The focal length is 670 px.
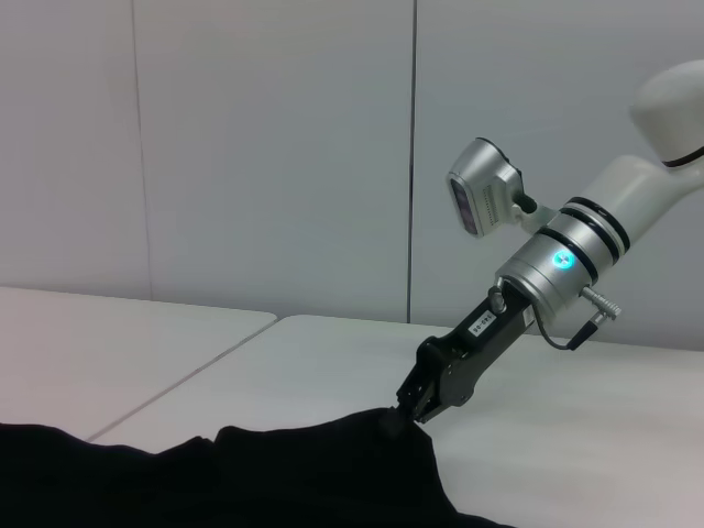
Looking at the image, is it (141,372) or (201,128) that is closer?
(141,372)

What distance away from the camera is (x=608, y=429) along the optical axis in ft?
1.791

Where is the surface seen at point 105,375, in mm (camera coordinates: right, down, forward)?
(-233, 105, 657)

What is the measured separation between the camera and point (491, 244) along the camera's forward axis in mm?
813

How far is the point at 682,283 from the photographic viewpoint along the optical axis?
0.765m

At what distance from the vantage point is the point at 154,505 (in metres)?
0.431

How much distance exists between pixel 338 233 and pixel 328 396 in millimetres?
297

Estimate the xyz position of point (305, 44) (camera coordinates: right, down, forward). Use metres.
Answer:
(-0.048, -0.273, 0.822)

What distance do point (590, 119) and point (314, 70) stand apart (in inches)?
12.94

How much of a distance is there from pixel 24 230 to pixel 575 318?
0.767 metres

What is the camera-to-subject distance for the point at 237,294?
91.6 cm

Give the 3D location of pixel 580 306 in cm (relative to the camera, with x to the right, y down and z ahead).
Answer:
(27.8, 4.6, 79.6)

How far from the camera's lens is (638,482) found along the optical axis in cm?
46.4

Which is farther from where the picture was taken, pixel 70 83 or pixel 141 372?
pixel 70 83

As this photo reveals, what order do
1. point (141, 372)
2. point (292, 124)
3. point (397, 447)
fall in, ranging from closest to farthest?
point (397, 447)
point (141, 372)
point (292, 124)

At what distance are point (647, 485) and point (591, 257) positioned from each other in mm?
160

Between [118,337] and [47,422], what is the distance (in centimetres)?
22.4

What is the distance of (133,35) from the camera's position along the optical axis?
87.7cm

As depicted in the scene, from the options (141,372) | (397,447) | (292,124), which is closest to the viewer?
(397,447)

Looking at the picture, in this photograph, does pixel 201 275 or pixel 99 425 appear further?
pixel 201 275

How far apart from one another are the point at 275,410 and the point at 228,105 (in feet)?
1.468

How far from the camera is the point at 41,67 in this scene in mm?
920

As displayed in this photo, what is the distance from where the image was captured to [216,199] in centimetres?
89.5
